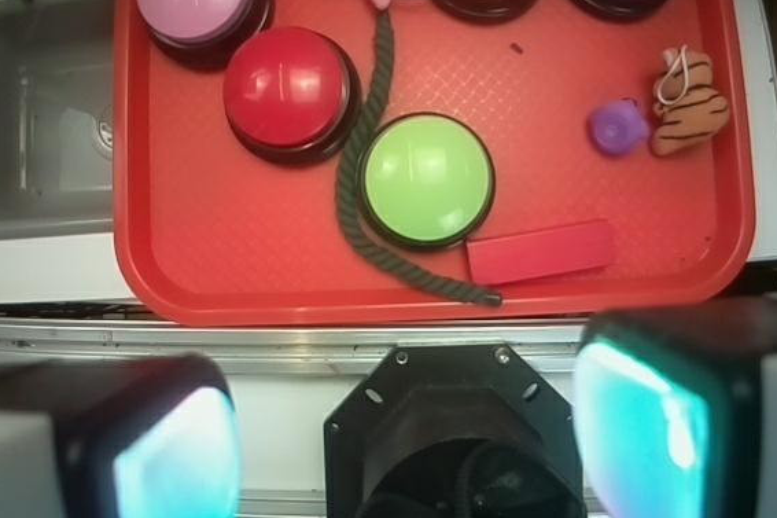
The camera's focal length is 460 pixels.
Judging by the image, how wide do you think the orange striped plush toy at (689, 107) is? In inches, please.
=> 1.6 inches
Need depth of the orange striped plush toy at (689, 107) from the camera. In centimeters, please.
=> 26.3 centimeters
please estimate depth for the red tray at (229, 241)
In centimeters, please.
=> 28.6 centimeters
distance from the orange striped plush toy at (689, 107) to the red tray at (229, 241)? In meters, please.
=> 0.294 meters
